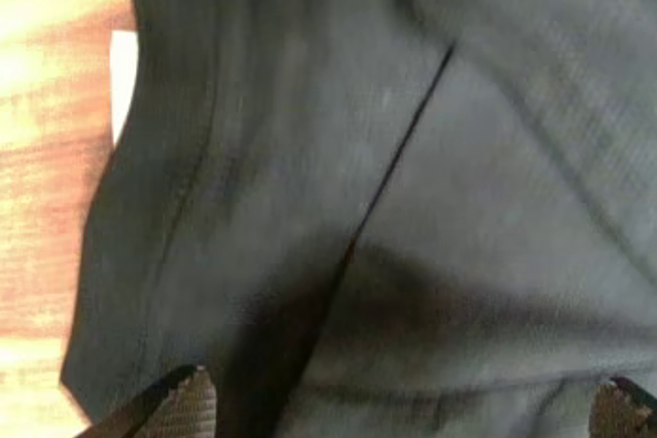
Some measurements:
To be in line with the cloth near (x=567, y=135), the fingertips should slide 4.4 centimetres right.
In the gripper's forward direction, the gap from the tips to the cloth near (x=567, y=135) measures 8.4 centimetres.
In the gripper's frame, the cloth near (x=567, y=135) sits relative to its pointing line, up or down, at 1.0 centimetres up.
